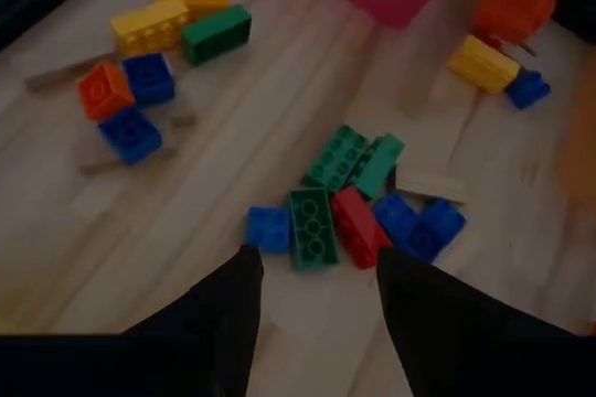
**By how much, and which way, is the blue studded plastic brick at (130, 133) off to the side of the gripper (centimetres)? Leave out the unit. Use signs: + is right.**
-12.7

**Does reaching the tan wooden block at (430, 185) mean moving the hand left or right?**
right

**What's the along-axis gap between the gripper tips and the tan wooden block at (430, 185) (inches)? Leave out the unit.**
8.4

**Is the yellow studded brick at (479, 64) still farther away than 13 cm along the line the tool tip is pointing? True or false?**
true

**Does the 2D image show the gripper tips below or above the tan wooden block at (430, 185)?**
below

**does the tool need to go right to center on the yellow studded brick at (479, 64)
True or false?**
true

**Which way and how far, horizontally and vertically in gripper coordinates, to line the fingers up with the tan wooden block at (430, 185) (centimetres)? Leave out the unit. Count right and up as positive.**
(11.8, -4.2)

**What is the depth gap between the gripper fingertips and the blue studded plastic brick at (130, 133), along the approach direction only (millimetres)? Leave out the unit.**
166

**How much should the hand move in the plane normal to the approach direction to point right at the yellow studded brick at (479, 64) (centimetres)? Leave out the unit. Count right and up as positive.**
(19.2, 6.4)

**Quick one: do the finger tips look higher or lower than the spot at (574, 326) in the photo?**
higher

